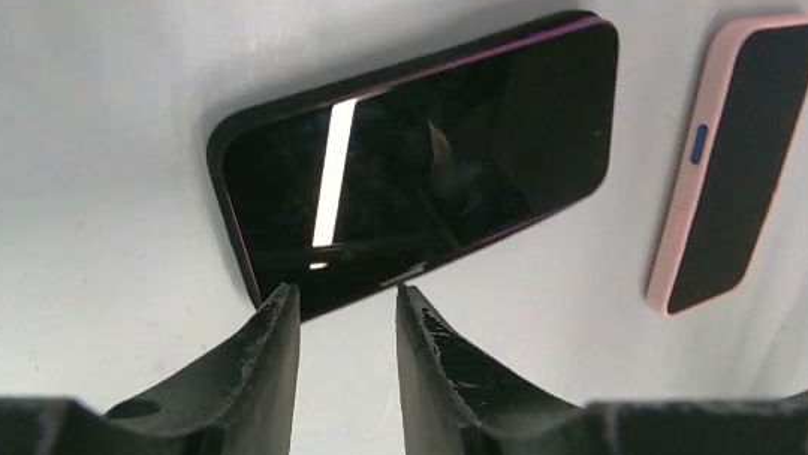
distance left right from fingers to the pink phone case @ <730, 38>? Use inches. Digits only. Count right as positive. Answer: 6.4
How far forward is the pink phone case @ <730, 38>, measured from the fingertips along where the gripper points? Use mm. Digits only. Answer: 138
